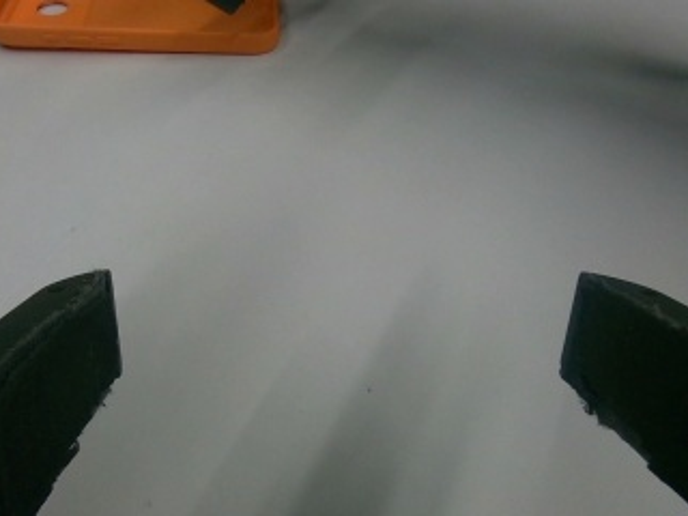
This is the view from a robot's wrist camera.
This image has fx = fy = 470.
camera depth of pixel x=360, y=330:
166 millimetres
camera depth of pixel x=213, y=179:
195 millimetres
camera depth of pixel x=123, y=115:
209 millimetres
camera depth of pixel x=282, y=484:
134 millimetres
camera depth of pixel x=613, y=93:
271 millimetres
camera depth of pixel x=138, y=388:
142 millimetres
